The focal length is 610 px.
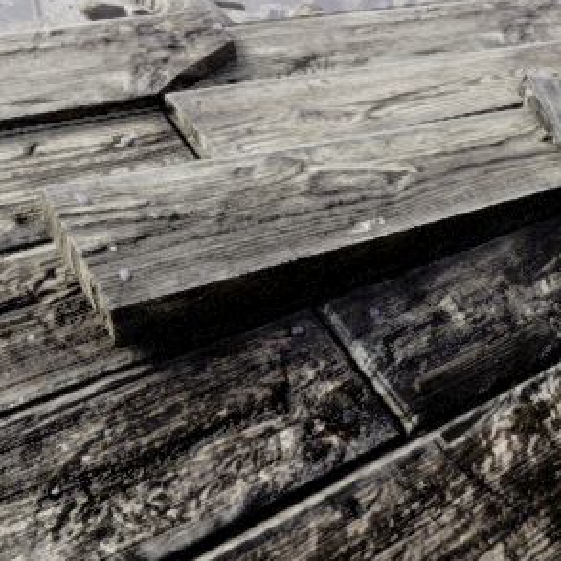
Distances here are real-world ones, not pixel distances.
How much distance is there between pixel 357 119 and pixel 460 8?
1686mm

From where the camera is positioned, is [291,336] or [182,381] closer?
[182,381]

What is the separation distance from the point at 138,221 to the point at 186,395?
561mm

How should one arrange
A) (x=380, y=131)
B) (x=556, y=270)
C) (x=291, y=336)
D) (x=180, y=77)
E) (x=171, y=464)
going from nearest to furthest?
(x=171, y=464), (x=291, y=336), (x=556, y=270), (x=380, y=131), (x=180, y=77)

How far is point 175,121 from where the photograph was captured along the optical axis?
272cm

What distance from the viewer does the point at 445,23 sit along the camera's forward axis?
3.67m

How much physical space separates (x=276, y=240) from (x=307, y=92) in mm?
1107

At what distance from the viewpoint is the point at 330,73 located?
3.04 m

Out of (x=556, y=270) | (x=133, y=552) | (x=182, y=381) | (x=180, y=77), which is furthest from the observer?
(x=180, y=77)

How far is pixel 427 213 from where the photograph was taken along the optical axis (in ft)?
7.27

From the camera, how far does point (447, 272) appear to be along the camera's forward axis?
87.5 inches

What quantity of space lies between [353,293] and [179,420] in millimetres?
738

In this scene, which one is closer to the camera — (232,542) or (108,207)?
(232,542)

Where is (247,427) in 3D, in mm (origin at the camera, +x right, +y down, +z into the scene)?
(-83, 421, 1724)

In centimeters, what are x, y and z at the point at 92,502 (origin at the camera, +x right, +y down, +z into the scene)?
(-45, 56, 156)

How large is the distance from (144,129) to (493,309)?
1552mm

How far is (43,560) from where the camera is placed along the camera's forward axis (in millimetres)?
1456

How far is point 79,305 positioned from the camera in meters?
2.00

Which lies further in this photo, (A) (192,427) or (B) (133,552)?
(A) (192,427)

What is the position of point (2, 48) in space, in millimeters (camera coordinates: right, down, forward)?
(-1075, -900, 2830)

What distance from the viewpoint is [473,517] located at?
155cm

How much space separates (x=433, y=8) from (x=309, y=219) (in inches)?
92.6

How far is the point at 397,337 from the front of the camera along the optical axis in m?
1.99
